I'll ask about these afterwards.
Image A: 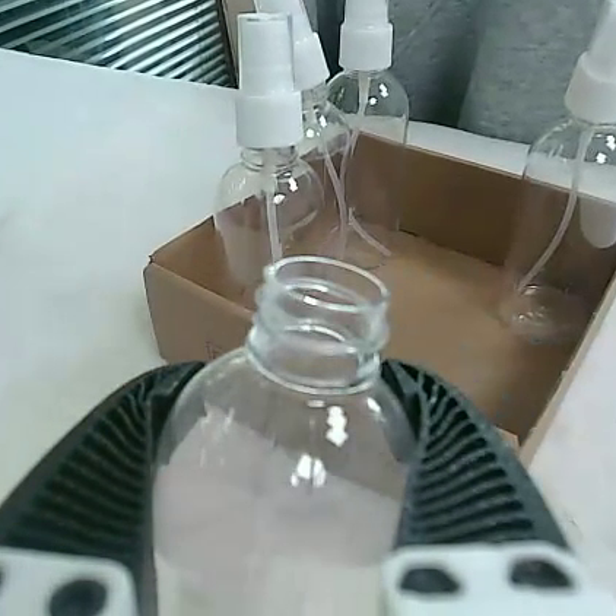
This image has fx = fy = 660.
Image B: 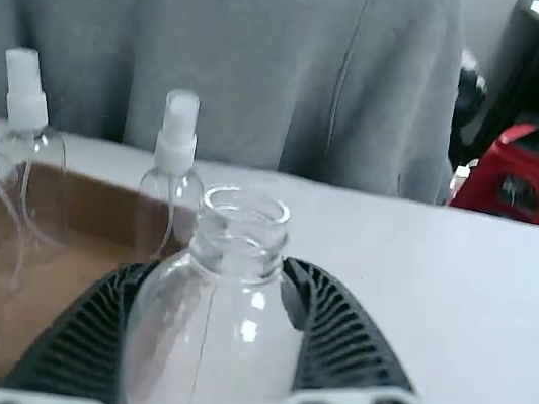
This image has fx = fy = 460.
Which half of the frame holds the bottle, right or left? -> left
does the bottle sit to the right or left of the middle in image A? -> right
